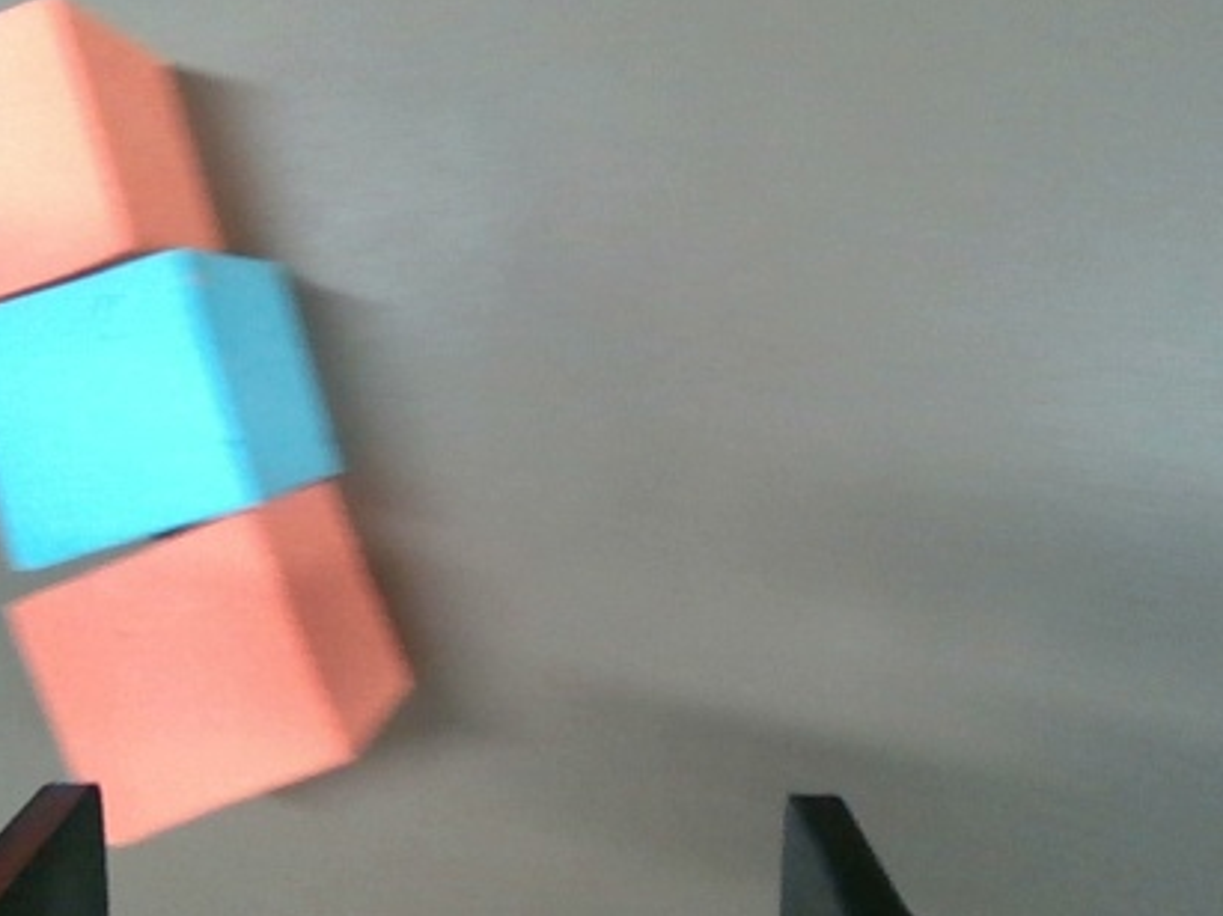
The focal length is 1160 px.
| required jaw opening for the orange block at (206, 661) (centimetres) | 6 |
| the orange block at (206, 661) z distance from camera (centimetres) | 25 |
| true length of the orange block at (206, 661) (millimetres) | 84 |
